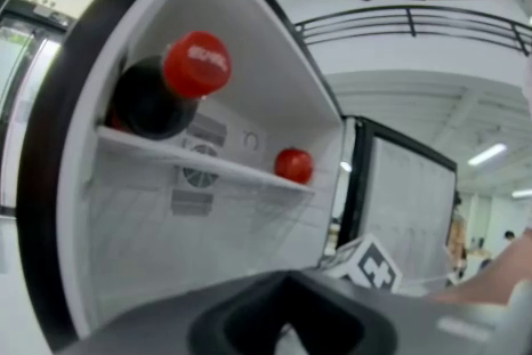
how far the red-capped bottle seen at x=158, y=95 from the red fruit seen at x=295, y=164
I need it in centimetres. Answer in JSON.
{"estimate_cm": 25.1}
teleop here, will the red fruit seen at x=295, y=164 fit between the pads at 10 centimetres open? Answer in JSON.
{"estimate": true}
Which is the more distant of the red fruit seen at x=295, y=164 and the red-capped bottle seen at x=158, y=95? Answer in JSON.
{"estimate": "red fruit"}
